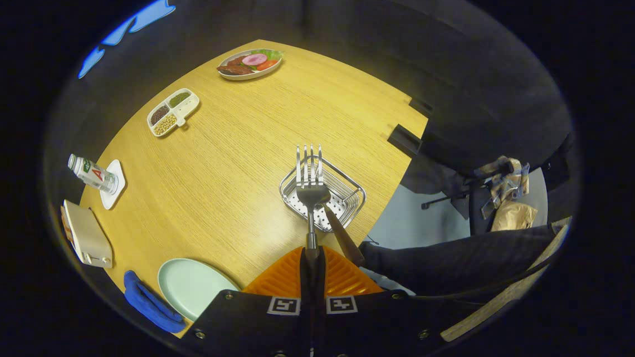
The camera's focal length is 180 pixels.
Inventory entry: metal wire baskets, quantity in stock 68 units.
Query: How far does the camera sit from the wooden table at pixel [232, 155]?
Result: approximately 32.6 cm
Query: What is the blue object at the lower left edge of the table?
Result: A blue cloth
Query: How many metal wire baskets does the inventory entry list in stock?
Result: The entry lists 68 units in stock.
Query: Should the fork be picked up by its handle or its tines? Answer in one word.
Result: Handle
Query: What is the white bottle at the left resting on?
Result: A white coaster or pad
